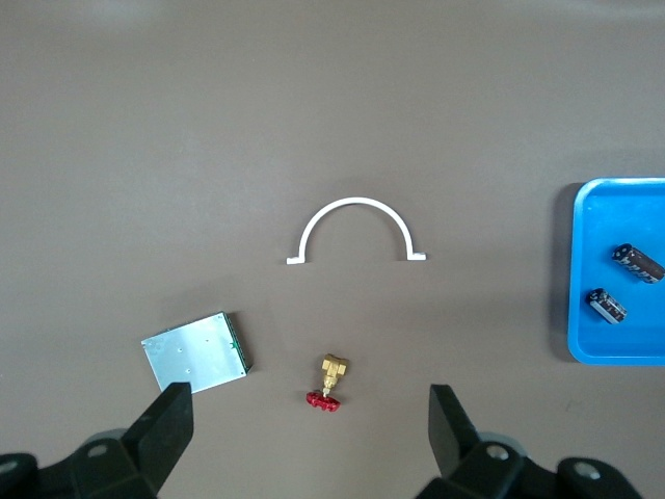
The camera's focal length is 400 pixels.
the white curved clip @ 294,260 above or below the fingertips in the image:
above
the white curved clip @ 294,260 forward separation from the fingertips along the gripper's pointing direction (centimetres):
41.4
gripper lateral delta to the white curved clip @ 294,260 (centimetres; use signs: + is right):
-4.9
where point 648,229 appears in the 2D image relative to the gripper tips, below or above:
above
